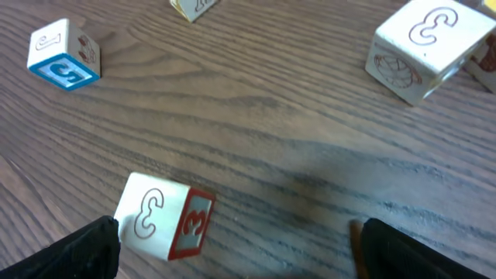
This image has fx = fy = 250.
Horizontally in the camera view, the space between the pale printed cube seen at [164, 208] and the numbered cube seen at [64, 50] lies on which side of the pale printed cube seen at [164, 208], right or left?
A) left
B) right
A

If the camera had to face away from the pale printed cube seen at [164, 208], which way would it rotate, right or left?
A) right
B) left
A

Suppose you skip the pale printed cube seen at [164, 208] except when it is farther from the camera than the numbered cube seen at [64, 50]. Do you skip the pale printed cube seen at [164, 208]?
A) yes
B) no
A

